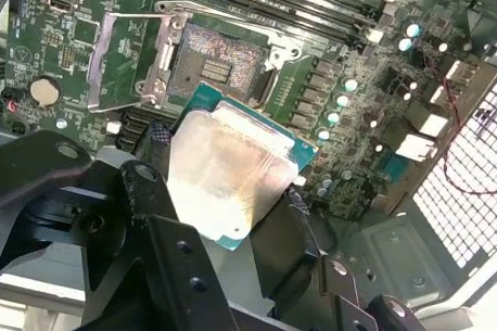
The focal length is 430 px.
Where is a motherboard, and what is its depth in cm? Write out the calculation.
Location: (341, 40)
Edges: (7, 81), (479, 81)
Size in pixels = 479 − 7 = 472 px
True size ≈ 32.3 cm
Distance = focal length × true size ÷ size in pixels = 430 × 32.3 ÷ 472 = 29.4 cm
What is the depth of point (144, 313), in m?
0.08
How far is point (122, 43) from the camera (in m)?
0.29
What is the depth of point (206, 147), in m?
0.14
